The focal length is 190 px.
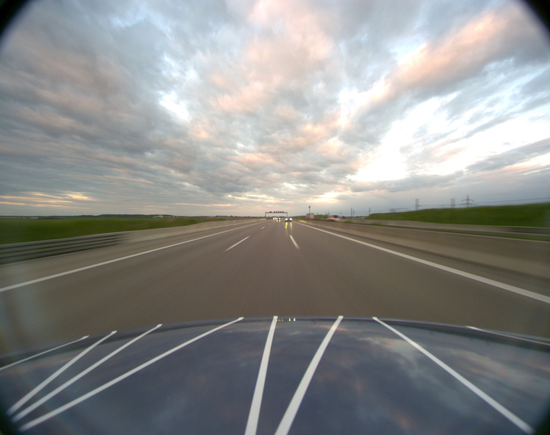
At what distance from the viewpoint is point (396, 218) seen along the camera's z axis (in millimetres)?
46066

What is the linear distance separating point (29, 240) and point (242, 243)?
35.0 ft

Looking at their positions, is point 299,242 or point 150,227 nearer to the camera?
point 299,242

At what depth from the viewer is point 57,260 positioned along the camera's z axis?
8577 millimetres

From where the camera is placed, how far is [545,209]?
21722 millimetres

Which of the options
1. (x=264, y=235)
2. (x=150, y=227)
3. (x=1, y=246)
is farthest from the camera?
(x=150, y=227)

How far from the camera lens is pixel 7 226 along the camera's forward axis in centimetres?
963

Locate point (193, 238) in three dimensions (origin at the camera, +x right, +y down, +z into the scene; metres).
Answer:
(-7.04, 1.64, 16.46)

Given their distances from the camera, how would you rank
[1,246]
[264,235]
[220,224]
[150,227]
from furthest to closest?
[220,224] > [150,227] > [264,235] > [1,246]

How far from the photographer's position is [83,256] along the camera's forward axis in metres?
9.65

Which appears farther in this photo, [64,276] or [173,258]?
[173,258]

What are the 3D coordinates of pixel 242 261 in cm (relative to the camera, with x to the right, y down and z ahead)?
(-133, 162, 756)

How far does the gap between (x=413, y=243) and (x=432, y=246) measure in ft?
3.32

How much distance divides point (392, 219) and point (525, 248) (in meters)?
48.5

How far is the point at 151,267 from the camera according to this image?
6.90 meters

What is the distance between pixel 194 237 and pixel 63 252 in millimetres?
8964

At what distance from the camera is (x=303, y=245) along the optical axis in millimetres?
11078

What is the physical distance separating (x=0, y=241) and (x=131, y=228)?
8074 mm

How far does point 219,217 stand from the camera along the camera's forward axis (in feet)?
144

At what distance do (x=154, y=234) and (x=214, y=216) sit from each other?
29664mm

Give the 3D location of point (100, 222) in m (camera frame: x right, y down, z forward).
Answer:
(-13.82, 0.18, 15.23)

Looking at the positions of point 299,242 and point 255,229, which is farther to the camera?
point 255,229

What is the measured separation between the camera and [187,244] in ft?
42.5
